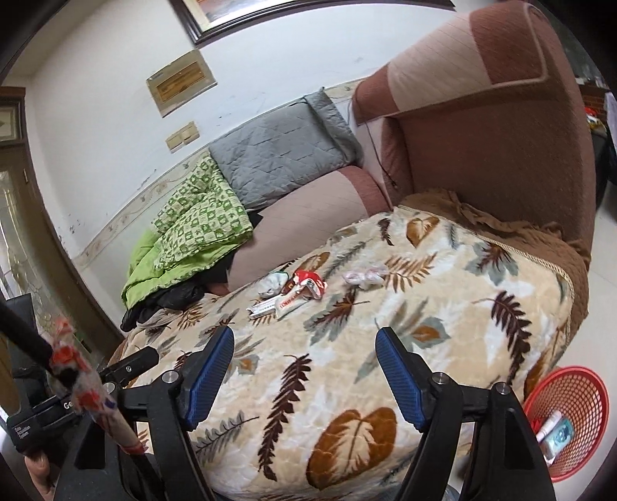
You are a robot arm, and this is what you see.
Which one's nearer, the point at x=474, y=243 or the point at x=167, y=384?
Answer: point at x=167, y=384
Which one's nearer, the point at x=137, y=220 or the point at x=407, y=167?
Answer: point at x=407, y=167
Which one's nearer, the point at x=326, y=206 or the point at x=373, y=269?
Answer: point at x=373, y=269
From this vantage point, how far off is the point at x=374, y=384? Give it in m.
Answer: 0.305
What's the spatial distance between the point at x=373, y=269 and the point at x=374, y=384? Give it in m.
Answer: 0.251
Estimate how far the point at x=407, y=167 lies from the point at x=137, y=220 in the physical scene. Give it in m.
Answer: 1.331
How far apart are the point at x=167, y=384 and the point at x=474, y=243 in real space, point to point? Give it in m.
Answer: 0.575
